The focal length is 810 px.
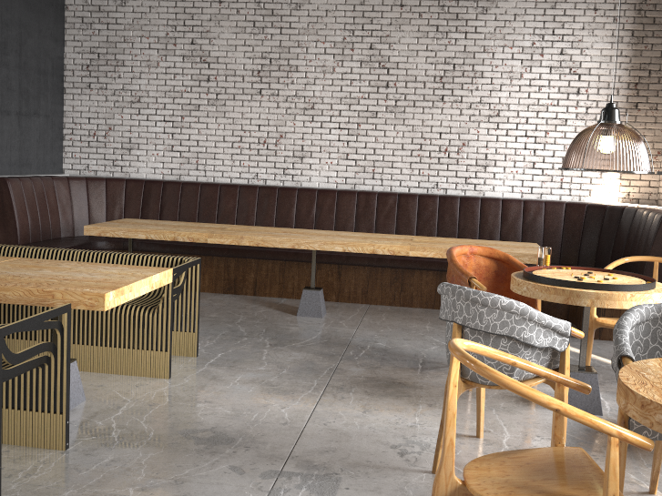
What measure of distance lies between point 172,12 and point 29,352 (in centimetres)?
648

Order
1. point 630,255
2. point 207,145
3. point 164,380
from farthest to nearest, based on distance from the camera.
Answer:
point 207,145
point 630,255
point 164,380

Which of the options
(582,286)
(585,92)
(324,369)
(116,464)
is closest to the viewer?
(116,464)

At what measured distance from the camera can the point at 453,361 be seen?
2.62m

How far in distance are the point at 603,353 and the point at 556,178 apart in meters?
2.79

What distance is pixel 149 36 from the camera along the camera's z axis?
9.33 meters

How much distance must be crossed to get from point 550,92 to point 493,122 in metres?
0.68

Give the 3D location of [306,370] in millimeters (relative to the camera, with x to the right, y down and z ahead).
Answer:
(-171, 853, 5609)

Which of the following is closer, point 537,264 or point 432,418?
point 432,418

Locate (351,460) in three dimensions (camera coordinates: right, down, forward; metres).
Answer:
(0.10, 1.05, 3.99)

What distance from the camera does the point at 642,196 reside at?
28.7ft

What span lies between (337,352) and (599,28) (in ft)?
16.1

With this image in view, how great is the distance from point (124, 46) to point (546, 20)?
189 inches

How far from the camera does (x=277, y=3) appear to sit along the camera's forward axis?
9.09 meters

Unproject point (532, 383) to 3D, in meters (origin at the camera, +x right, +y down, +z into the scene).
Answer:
(0.95, 0.64, 3.82)

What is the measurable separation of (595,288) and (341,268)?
13.0 feet

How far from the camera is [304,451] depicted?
13.4ft

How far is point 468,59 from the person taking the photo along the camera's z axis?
886 centimetres

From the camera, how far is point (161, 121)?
9.43 meters

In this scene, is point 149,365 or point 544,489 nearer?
point 544,489

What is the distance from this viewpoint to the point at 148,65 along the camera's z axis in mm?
9365

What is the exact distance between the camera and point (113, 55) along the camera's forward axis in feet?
30.9

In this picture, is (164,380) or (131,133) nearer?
(164,380)
